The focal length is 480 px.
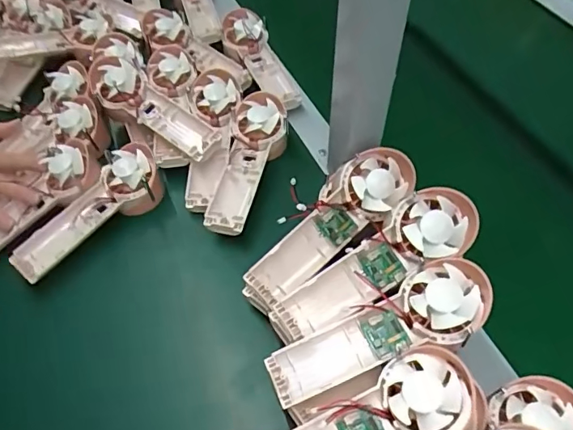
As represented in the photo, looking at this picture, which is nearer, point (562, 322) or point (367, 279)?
point (367, 279)

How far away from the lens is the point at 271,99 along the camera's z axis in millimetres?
561

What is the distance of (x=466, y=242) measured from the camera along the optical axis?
1.269 ft

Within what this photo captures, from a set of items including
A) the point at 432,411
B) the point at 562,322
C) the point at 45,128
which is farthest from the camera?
the point at 562,322

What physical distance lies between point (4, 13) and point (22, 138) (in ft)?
0.75

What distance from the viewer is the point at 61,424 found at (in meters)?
0.44

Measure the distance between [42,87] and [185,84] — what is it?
174mm

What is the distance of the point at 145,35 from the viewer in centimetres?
63.1

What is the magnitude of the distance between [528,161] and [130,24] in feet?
2.09

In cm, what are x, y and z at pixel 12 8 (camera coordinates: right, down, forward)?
(-37.7, -28.4, 64.5)

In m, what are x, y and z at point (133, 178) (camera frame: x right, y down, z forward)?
(-0.161, -0.039, 0.497)

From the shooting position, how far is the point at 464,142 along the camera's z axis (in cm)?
72.7

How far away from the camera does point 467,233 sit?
1.263 feet

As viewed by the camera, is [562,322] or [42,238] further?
[562,322]

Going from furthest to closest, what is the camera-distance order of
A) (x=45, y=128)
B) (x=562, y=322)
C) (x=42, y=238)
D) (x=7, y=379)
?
(x=562, y=322) > (x=45, y=128) > (x=42, y=238) > (x=7, y=379)

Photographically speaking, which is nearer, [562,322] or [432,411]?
[432,411]

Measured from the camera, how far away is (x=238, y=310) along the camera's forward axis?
1.512 feet

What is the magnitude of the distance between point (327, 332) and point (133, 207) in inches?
9.85

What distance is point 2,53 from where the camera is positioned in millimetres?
624

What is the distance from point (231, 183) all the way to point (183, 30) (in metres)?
0.27

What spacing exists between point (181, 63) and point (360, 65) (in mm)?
225

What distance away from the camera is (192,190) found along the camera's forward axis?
51.7cm

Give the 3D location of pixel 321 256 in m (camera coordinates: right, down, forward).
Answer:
(0.032, 0.038, 0.440)
